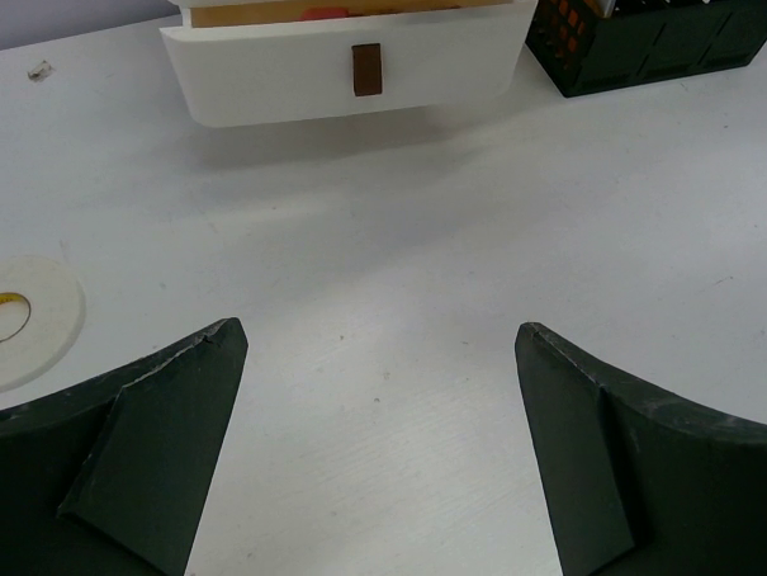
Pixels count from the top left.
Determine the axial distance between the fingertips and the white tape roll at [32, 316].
12.5 cm
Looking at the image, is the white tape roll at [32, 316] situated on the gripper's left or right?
Left
